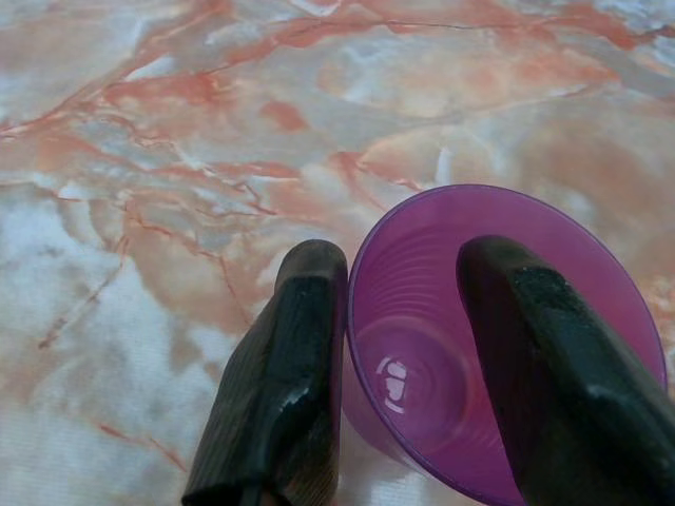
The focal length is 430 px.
Is point 466,43 farther from the camera than point 590,238, or is it the other way around? point 466,43
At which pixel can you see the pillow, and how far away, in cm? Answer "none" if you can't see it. none
At which pixel can you see the purple cup, and how far away, in cm? Answer "none" if you can't see it. 422,369, 15.7 centimetres
Depth to point 334,474, please. (in cm) 8.1 centimetres
